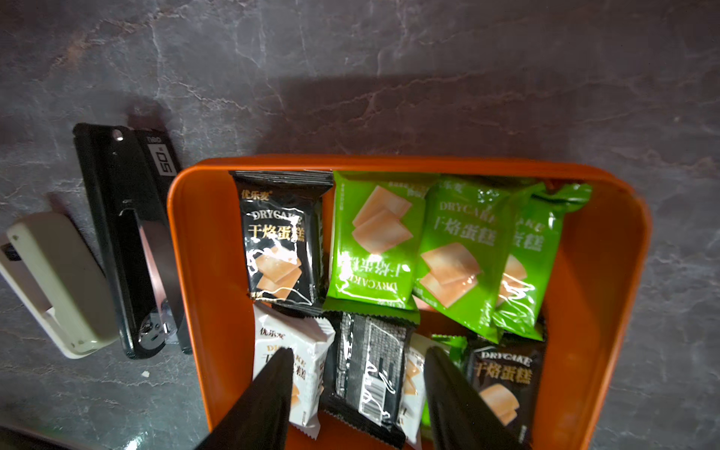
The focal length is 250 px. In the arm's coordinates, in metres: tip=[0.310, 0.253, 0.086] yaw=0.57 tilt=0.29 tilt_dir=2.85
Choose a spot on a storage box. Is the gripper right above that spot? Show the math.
Storage box: at (195, 272)
Spot straight below the gripper: (372, 298)
Error right in the picture: about -0.086 m
Error up in the picture: about 0.018 m
Picture right, in the arm's axes = (cos(yaw), sin(yaw)) = (cos(0.57), sin(0.57)) = (0.842, 0.540)
Picture up, in the arm's axes = (-sin(yaw), cos(yaw)) = (-0.540, 0.842)
Move = error right * picture right + error up * picture up = -0.086 * (0.842, 0.540) + 0.018 * (-0.540, 0.842) = (-0.082, -0.031) m
Goal = tip + move = (0.310, 0.253) + (-0.082, -0.031) = (0.228, 0.222) m
Length of the move = sqrt((-0.082)^2 + (-0.031)^2) = 0.088 m
Lined up (within 0.02 m)? 0.088 >= 0.02, so no
